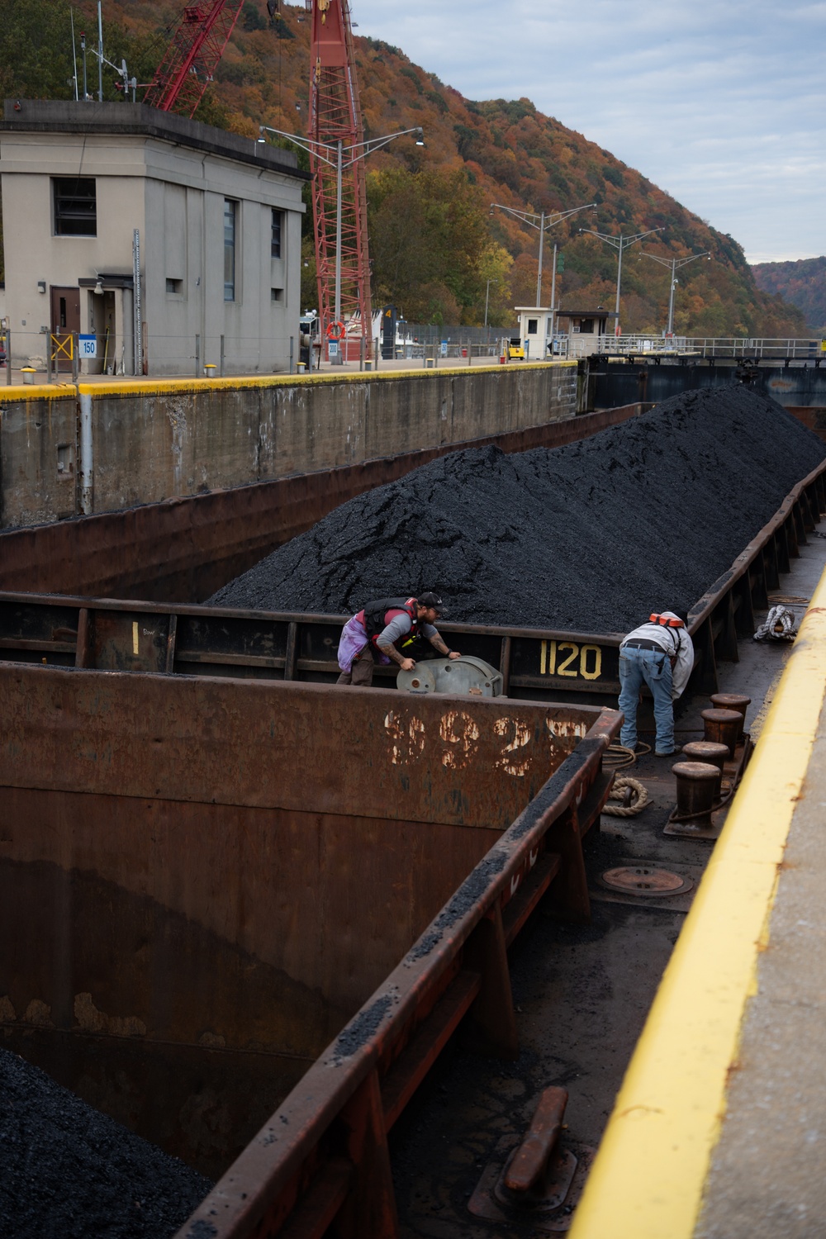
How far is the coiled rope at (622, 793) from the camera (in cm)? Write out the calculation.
Edges: (604, 804), (646, 804)
Physical size ~ 26.0 cm
Size in the image = 646 - 604 = 42 px
Focal length ~ 1210 px
Distance = focal length * physical size / size in the image = 1210 * 26.0 / 42 = 749.0 cm
